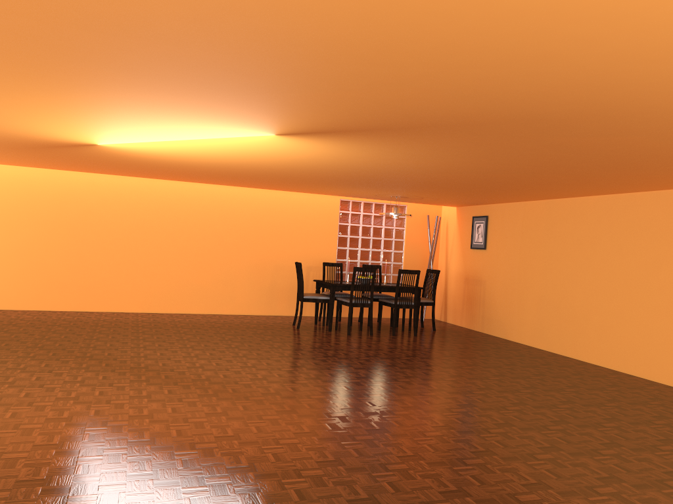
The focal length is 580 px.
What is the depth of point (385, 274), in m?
7.503
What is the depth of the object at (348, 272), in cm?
726.7
